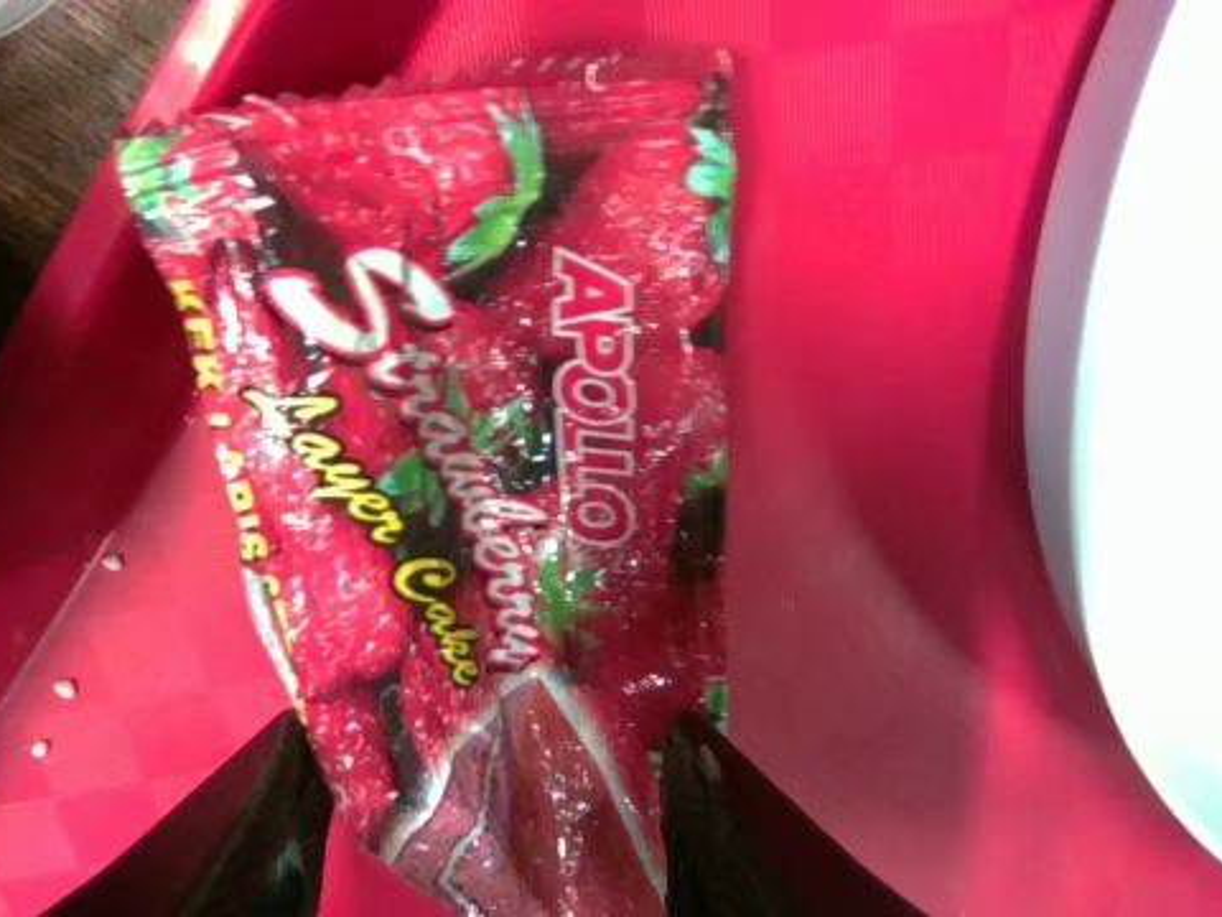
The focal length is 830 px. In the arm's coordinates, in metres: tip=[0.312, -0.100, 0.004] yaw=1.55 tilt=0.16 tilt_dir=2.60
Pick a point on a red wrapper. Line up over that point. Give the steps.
Red wrapper: at (456, 485)
Spot straight below the gripper: (490, 752)
Gap right in the picture ≈ -0.004 m
Gap up in the picture ≈ 0.036 m
Picture right, in the arm's axes = (cos(yaw), sin(yaw)) = (cos(1.55), sin(1.55)) = (0.021, 1.000)
Picture up, in the arm's axes = (-sin(yaw), cos(yaw)) = (-1.000, 0.021)
Move = gap right * picture right + gap up * picture up = -0.004 * (0.021, 1.000) + 0.036 * (-1.000, 0.021) = (-0.036, -0.003) m
New position = tip + move = (0.312, -0.100) + (-0.036, -0.003) = (0.276, -0.103) m
Distance to move = sqrt((-0.036)^2 + (-0.003)^2) = 0.036 m
Lined up before moving (within 0.02 m)? 0.036 >= 0.02, so no
